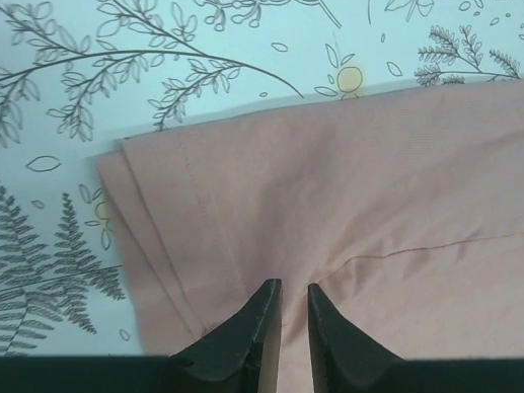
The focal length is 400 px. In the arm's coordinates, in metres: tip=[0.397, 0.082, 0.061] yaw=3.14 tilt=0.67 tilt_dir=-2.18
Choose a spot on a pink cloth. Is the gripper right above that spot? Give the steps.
Pink cloth: pixel (457, 215)
Where the gripper would land: (257, 254)
Error right in the image: about 0.124 m
Error up in the image: about 0.004 m
Image right, in the arm's axes = (cos(yaw), sin(yaw)) = (cos(3.14), sin(3.14)) = (-1.000, 0.002)
Image up, in the arm's axes = (-sin(yaw), cos(yaw)) = (-0.002, -1.000)
Move = error right * image right + error up * image up = 0.124 * (-1.000, 0.002) + 0.004 * (-0.002, -1.000) = (-0.124, -0.004) m
New position = tip + move = (0.397, 0.082) + (-0.124, -0.004) = (0.273, 0.078) m
Distance to move = sqrt((-0.124)^2 + (-0.004)^2) = 0.124 m
Lined up (within 0.02 m)? 0.124 >= 0.02, so no
